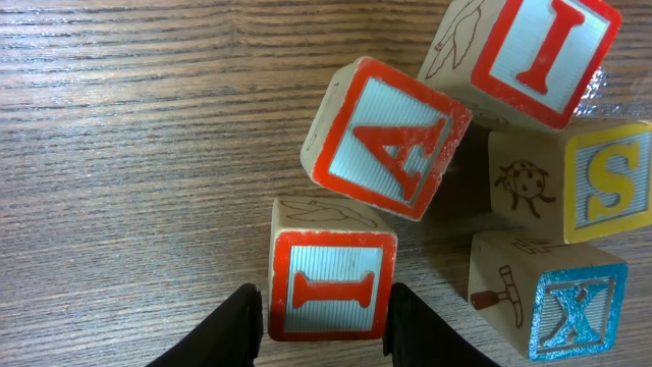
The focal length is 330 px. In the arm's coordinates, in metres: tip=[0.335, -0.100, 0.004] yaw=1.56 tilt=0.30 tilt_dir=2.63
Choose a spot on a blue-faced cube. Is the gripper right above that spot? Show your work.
Blue-faced cube: at (546, 284)
Going straight down, the gripper lands at: (323, 301)
Gap right in the image ≈ 0.060 m
Gap up in the image ≈ 0.008 m
Image right, in the arm's axes = (cos(yaw), sin(yaw)) = (cos(1.56), sin(1.56)) = (0.011, 1.000)
Image up, in the arm's axes = (-sin(yaw), cos(yaw)) = (-1.000, 0.011)
Move = gap right × image right + gap up × image up = 0.060 × (0.011, 1.000) + 0.008 × (-1.000, 0.011) = (-0.007, 0.060) m
Goal = tip + move = (0.335, -0.100) + (-0.007, 0.060) = (0.328, -0.040) m
Length of the move = √((-0.007)² + 0.060²) = 0.060 m
Lined up (within 0.02 m)? 0.060 ≥ 0.02, so no
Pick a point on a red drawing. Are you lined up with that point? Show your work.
Red drawing: at (311, 291)
Going straight down, the gripper lands at: (323, 301)
Gap right in the image ≈ -0.005 m
Gap up in the image ≈ 0.010 m
Image right, in the arm's axes = (cos(yaw), sin(yaw)) = (cos(1.56), sin(1.56)) = (0.011, 1.000)
Image up, in the arm's axes = (-sin(yaw), cos(yaw)) = (-1.000, 0.011)
Move = gap right × image right + gap up × image up = -0.005 × (0.011, 1.000) + 0.010 × (-1.000, 0.011) = (-0.010, -0.005) m
Goal = tip + move = (0.335, -0.100) + (-0.010, -0.005) = (0.325, -0.105) m
Length of the move = √((-0.010)² + (-0.005)²) = 0.011 m
Lined up (within 0.02 m)? 0.011 < 0.02, so yes
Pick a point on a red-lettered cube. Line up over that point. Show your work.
Red-lettered cube: at (517, 52)
Going straight down, the gripper lands at: (323, 301)
Gap right in the image ≈ 0.041 m
Gap up in the image ≈ 0.066 m
Image right, in the arm's axes = (cos(yaw), sin(yaw)) = (cos(1.56), sin(1.56)) = (0.011, 1.000)
Image up, in the arm's axes = (-sin(yaw), cos(yaw)) = (-1.000, 0.011)
Move = gap right × image right + gap up × image up = 0.041 × (0.011, 1.000) + 0.066 × (-1.000, 0.011) = (-0.066, 0.042) m
Goal = tip + move = (0.335, -0.100) + (-0.066, 0.042) = (0.269, -0.058) m
Length of the move = √((-0.066)² + 0.042²) = 0.078 m
Lined up before moving (within 0.02 m)? 0.078 ≥ 0.02, so no
